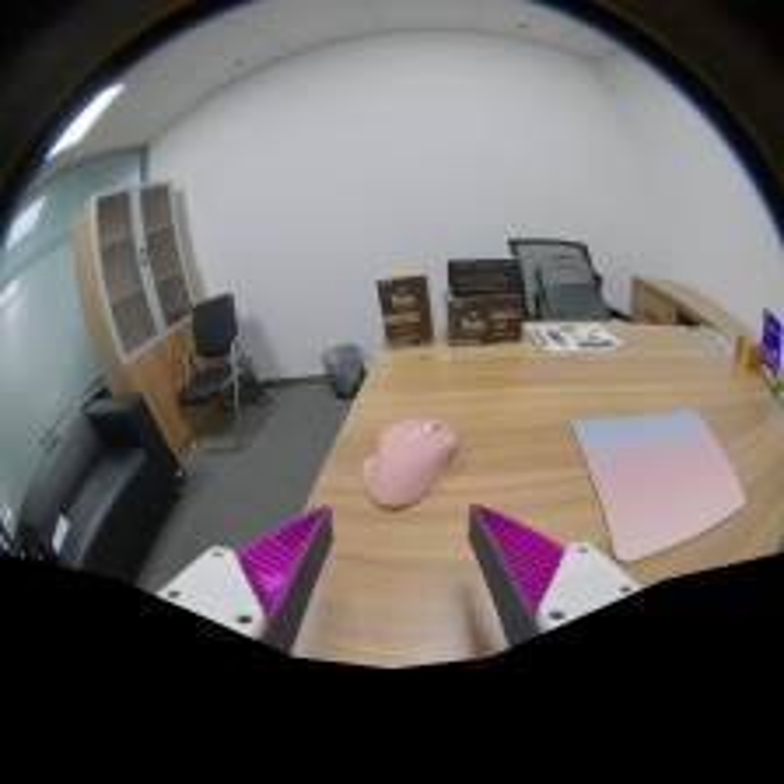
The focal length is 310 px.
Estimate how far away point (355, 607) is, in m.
0.203
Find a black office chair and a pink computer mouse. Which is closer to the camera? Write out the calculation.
Black office chair: pixel (554, 274), depth ≈ 111.3 cm
Pink computer mouse: pixel (411, 460), depth ≈ 30.2 cm
Compare the depths: 30.2 < 111.3
Closer to the camera: pink computer mouse
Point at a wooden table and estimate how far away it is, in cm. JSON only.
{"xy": [491, 393], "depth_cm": 44.2}
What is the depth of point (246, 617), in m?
0.058
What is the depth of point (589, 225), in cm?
135.0
